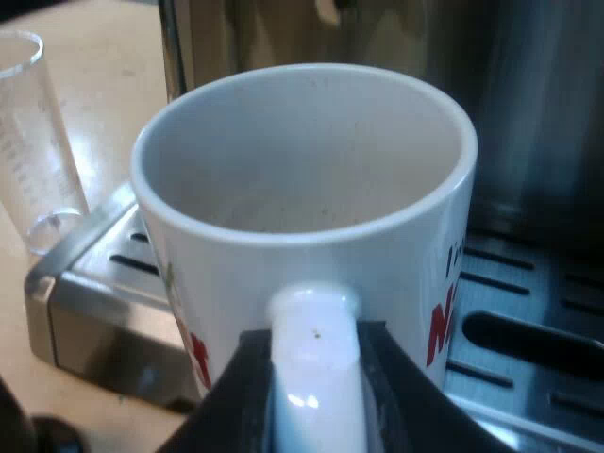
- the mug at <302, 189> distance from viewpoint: 182 mm
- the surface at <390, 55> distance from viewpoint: 226 mm
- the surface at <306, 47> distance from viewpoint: 253 mm
